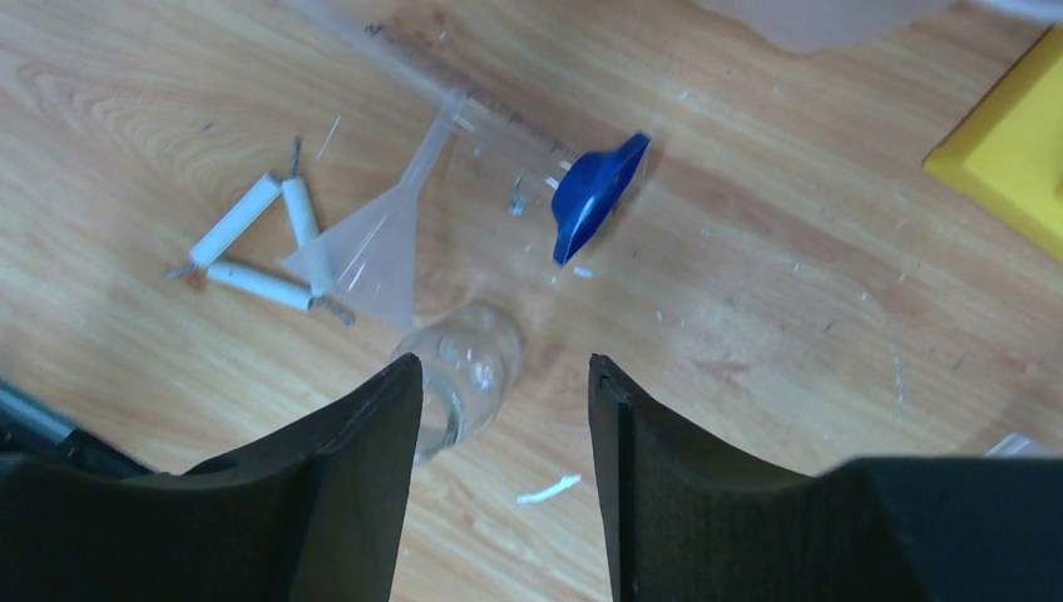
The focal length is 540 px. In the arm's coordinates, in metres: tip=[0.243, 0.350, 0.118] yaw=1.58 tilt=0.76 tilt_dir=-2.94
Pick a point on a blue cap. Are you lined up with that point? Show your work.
Blue cap: at (592, 187)
Where the gripper would land if it went straight down: (552, 314)
Offset right in the image ≈ 0.020 m
Offset up in the image ≈ 0.053 m
Image right, in the arm's axes = (cos(yaw), sin(yaw)) = (cos(1.58), sin(1.58)) = (-0.009, 1.000)
Image up, in the arm's axes = (-sin(yaw), cos(yaw)) = (-1.000, -0.009)
Move = offset right * image right + offset up * image up = 0.020 * (-0.009, 1.000) + 0.053 * (-1.000, -0.009) = (-0.053, 0.020) m
Target = tip + move = (0.243, 0.350) + (-0.053, 0.020) = (0.190, 0.370) m
Length of the move = sqrt((-0.053)^2 + 0.020^2) = 0.057 m
Lined up (within 0.02 m)? 0.057 >= 0.02, so no
